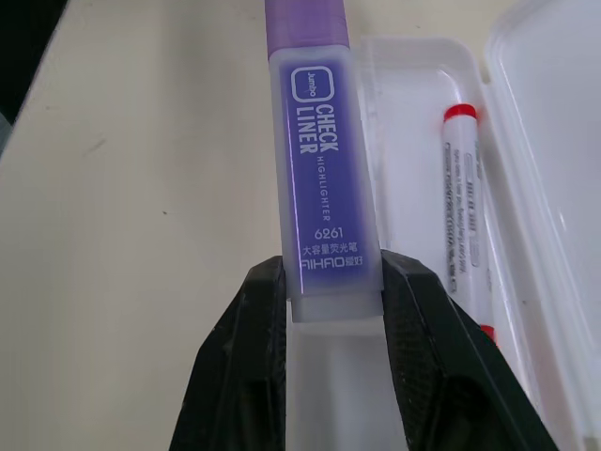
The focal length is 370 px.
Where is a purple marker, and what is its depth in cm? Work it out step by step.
Pixel: (331, 248)
Edge pixels: (276, 162), (365, 155)
Span in pixels = √((365 − 276)² + (162 − 155)²) = 89 px
True span ≈ 2.4 cm
Depth = focal length × true span ÷ span in pixels = 370 × 2.4 ÷ 89 = 10.0 cm
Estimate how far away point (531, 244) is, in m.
0.155
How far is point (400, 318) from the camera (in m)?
0.078
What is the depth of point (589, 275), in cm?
13.4
